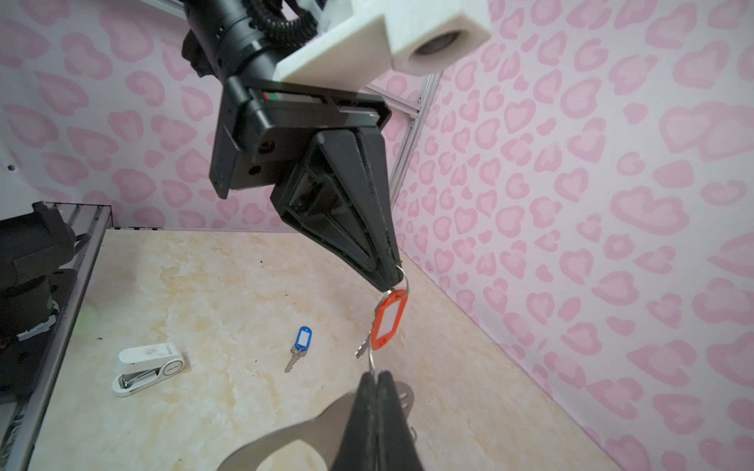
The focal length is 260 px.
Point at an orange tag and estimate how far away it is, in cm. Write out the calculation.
Location: (388, 311)
Edges: (375, 350), (397, 290)
Apparent size = √((397 - 375)² + (350 - 290)²) = 64 px
Actual size ≈ 3.7 cm
Distance from the camera = focal length · actual size / apparent size = 260 · 3.7 / 64 = 15.0 cm
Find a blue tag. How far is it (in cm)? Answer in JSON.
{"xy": [304, 332], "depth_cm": 45.5}
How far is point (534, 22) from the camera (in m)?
0.609
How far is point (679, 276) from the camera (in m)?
0.425
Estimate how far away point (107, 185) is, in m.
0.553
